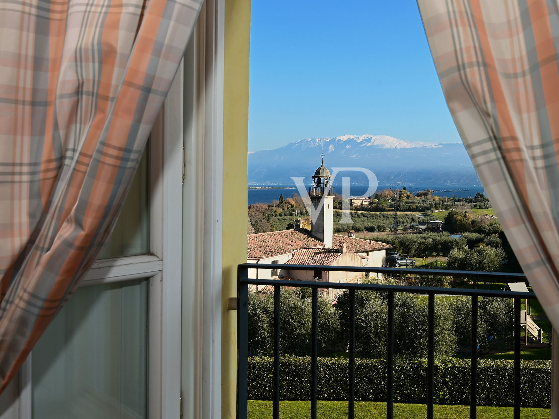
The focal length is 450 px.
Camera-to-metal railing bar at (x=391, y=288) range (meters)? -> 1.60 metres.
